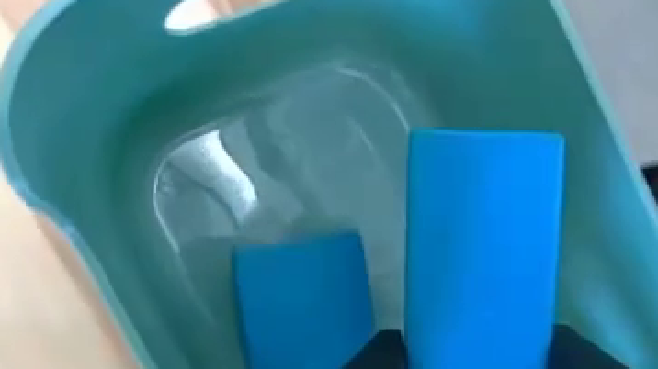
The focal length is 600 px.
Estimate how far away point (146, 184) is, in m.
0.150
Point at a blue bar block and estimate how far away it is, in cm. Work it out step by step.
Pixel: (486, 175)
Edges: (408, 345), (545, 348)
Size in pixels = sqrt((545 - 408)^2 + (348 - 345)^2) = 137 px
Physical size ≈ 2.2 cm
Distance = focal length * physical size / size in pixels = 600 * 2.2 / 137 = 9.6 cm
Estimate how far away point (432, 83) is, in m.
0.159
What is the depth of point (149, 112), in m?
0.139
